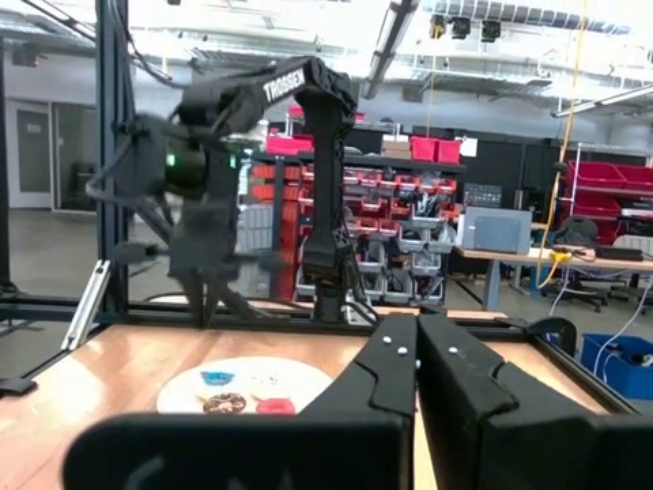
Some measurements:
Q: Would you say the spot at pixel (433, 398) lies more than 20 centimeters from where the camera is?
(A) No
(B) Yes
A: (A)
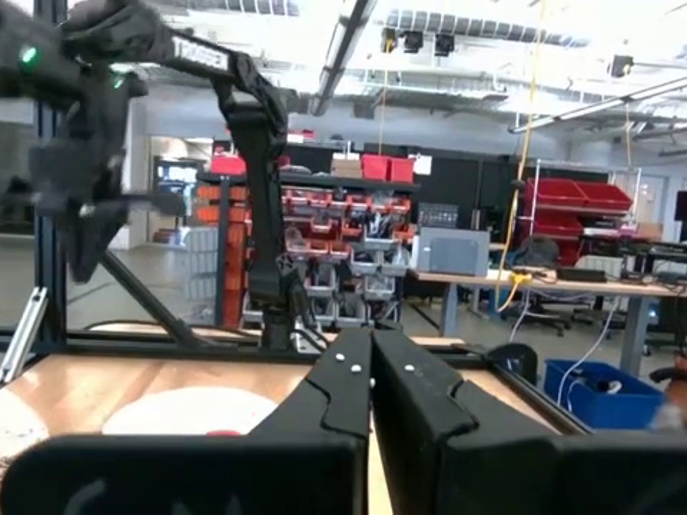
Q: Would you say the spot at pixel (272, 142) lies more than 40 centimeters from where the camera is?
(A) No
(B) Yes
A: (B)
